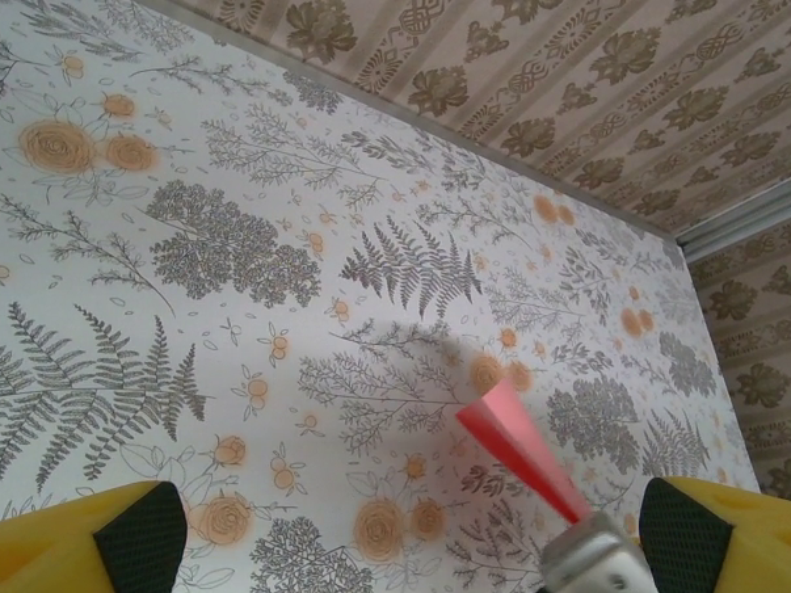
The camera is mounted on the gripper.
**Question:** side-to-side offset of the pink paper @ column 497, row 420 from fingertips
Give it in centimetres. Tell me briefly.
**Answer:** About 6.2 centimetres right.

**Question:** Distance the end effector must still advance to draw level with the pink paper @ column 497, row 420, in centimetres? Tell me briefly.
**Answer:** 21.0 centimetres or so.

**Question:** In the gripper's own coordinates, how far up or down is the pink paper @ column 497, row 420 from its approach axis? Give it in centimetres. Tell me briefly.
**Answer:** You'd move 14.2 centimetres down.

